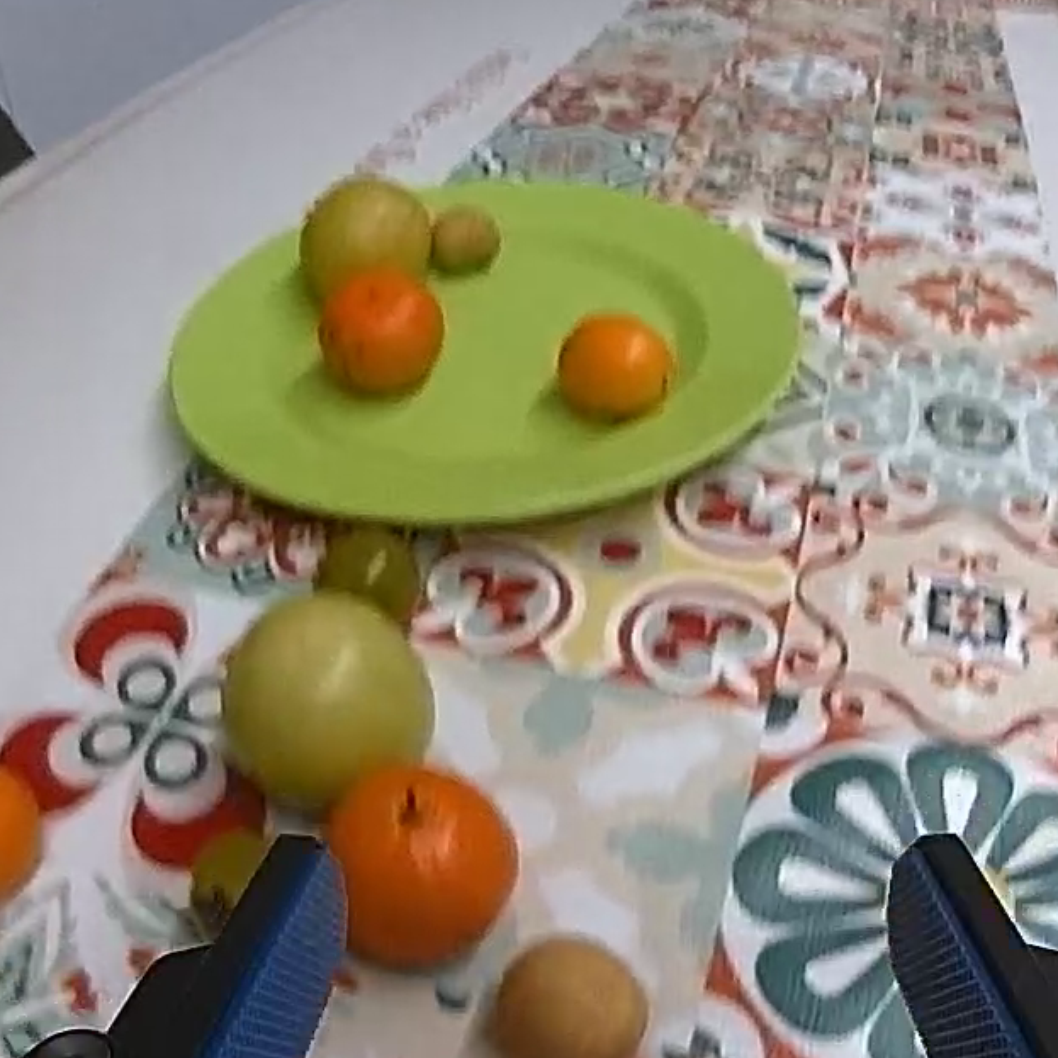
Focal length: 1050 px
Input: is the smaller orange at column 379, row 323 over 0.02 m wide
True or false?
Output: true
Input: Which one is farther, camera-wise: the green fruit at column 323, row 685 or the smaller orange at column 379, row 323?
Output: the smaller orange
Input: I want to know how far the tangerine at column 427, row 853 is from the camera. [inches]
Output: 7.5 in
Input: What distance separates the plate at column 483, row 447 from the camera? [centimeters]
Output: 31.7 cm
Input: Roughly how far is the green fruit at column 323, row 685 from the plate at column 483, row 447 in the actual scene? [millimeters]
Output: 125 mm
